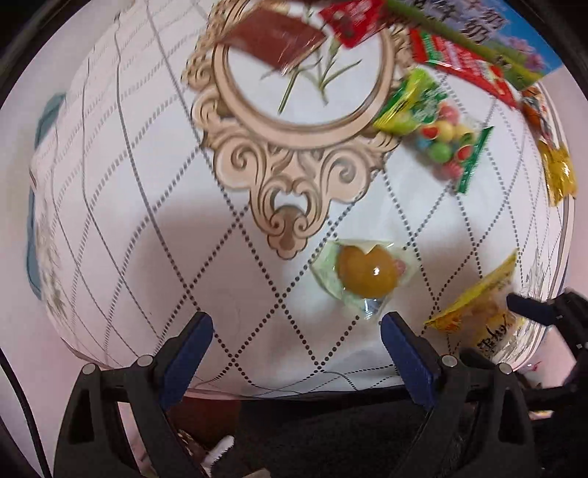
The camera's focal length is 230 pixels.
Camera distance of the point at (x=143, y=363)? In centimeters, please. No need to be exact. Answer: Roughly 6 centimeters from the viewpoint.
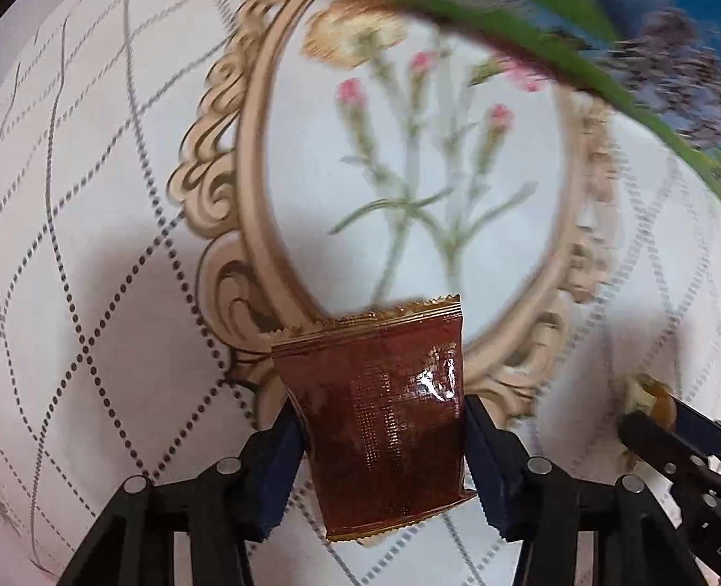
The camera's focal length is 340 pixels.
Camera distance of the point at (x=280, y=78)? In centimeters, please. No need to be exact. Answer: Roughly 12 centimeters from the viewpoint.
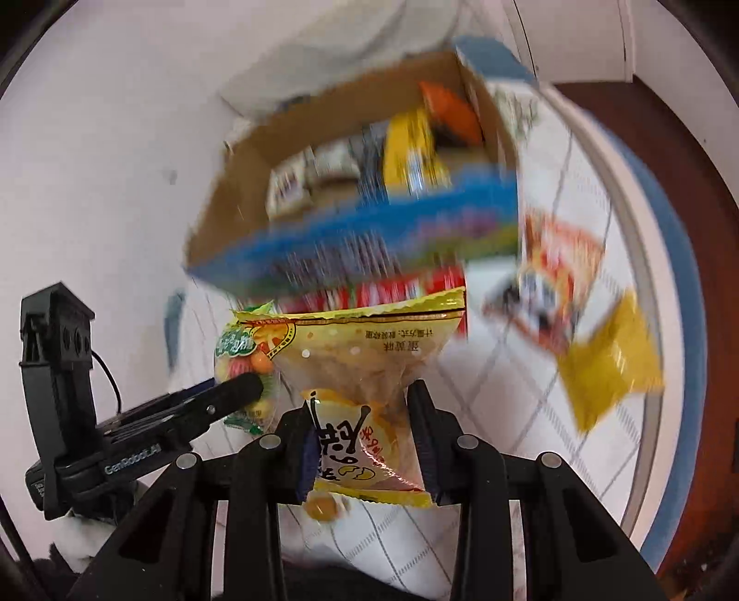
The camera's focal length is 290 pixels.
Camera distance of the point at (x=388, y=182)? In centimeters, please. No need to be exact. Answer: Roughly 29 centimeters from the viewpoint.
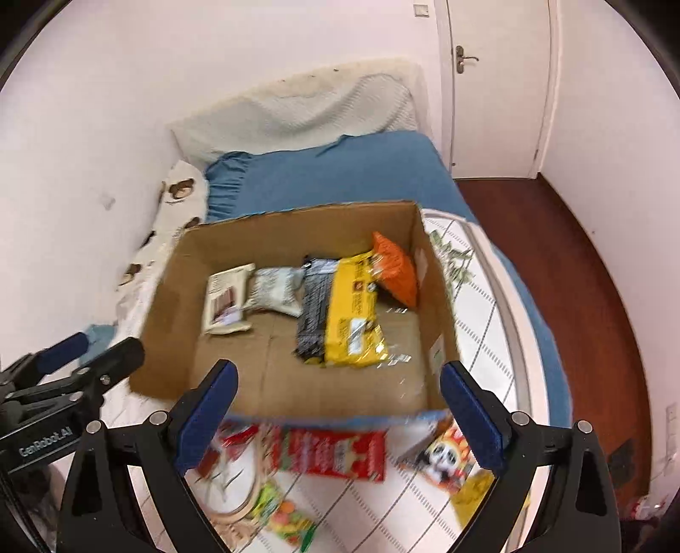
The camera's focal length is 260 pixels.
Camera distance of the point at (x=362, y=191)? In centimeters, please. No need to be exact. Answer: Roughly 105 centimeters from the viewpoint.
